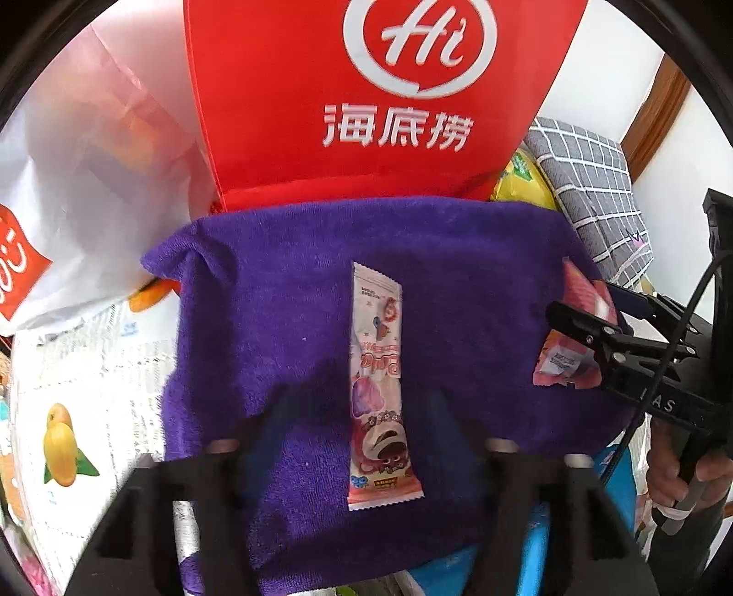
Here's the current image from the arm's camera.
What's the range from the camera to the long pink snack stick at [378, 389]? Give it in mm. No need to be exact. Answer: 130
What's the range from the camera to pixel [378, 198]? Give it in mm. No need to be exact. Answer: 179
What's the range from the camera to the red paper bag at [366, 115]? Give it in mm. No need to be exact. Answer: 126
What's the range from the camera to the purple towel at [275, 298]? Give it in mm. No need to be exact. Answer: 170
